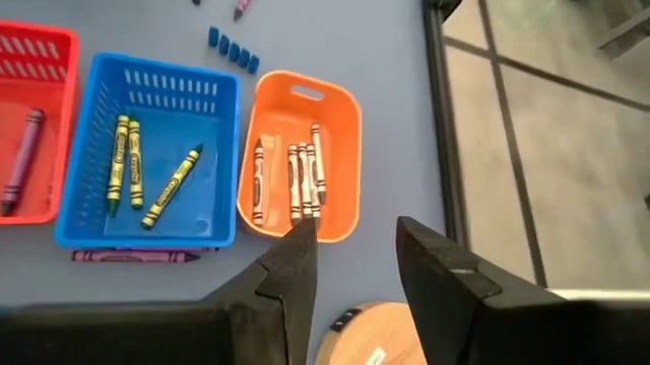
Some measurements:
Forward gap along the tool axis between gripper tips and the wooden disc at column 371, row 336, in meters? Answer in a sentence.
Measured along the approach axis, the fingertips are short of the wooden disc at column 371, row 336 by 0.126 m.
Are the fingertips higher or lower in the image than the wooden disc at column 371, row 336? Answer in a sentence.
The fingertips are higher in the image.
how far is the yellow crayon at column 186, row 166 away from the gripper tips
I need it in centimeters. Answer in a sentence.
The distance from the fingertips to the yellow crayon at column 186, row 166 is 23.5 cm.
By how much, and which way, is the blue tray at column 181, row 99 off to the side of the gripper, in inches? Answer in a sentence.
Taken left-right from the claw, the blue tray at column 181, row 99 is located 5.7 in to the left.
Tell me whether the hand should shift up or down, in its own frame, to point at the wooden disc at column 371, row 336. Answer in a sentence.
In the gripper's frame, pointing straight at the wooden disc at column 371, row 336 requires the gripper to move down.
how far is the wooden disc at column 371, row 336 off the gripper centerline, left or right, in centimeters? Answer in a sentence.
The side offset from the fingertips to the wooden disc at column 371, row 336 works out to 3.0 cm to the right.
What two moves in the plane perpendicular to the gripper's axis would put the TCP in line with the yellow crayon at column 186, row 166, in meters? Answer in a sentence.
To line the gripper up with the yellow crayon at column 186, row 166 in its own frame, it should move 0.136 m to the left and 0.035 m down.
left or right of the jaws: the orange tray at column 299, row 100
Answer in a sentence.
To bring the tool in line with the orange tray at column 299, row 100, nudge it left.
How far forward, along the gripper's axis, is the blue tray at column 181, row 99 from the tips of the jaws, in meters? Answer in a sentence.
Looking down the gripper's axis, the fingertips are behind the blue tray at column 181, row 99 by 0.219 m.
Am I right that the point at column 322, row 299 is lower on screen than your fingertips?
Yes.
